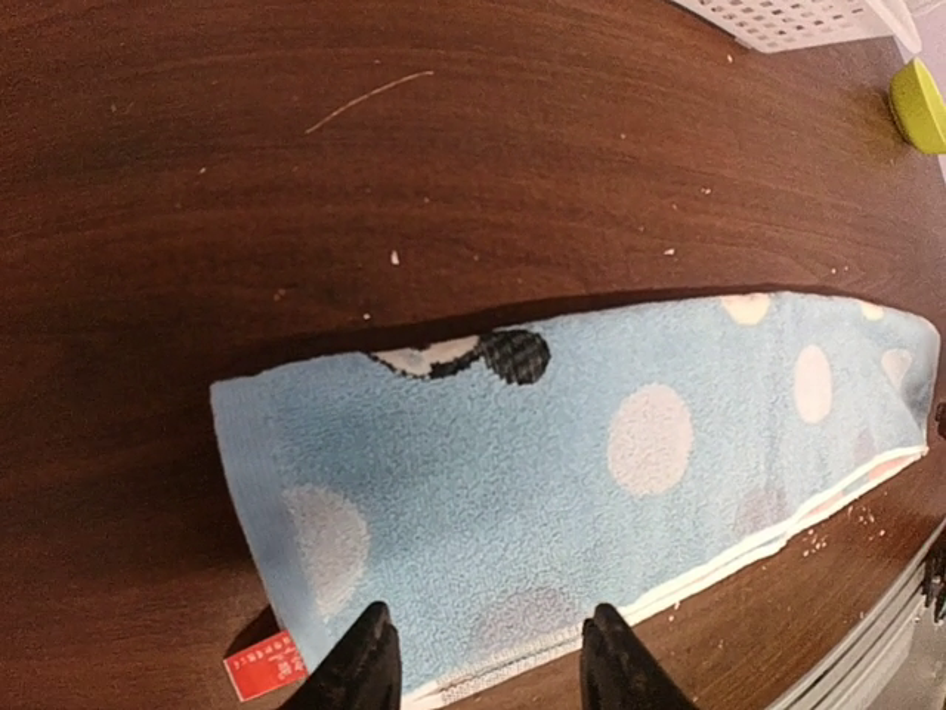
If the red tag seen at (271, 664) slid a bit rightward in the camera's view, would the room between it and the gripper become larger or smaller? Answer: smaller
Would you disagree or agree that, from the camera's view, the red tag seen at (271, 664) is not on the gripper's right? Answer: agree
